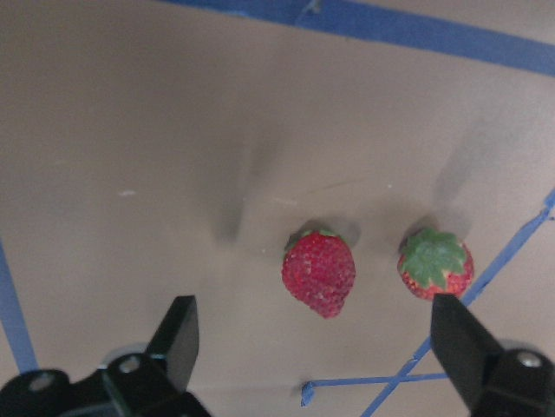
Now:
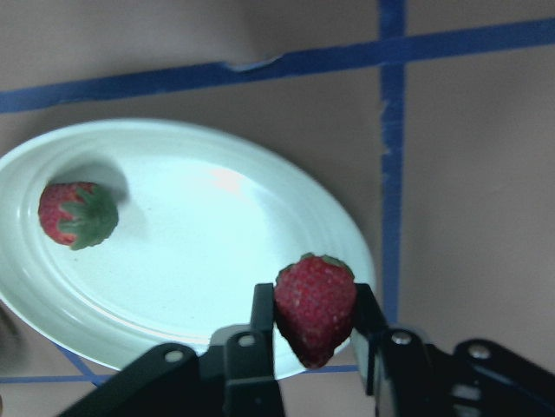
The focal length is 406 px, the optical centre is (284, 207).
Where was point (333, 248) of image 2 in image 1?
out of view
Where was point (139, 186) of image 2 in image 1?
out of view
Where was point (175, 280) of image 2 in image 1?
out of view
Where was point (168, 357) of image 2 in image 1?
on the gripper
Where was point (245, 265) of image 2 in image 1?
out of view
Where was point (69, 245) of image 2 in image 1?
out of view
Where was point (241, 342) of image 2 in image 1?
on the gripper
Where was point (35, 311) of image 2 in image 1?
out of view
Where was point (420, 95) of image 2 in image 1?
out of view
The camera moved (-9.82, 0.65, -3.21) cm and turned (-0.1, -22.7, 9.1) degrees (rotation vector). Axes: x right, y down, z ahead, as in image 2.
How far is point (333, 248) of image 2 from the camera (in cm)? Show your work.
In image 1: out of view, so can't triangulate
Depth ≈ 20.1 cm
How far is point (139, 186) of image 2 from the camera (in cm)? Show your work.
In image 1: out of view, so can't triangulate
Depth ≈ 18.9 cm
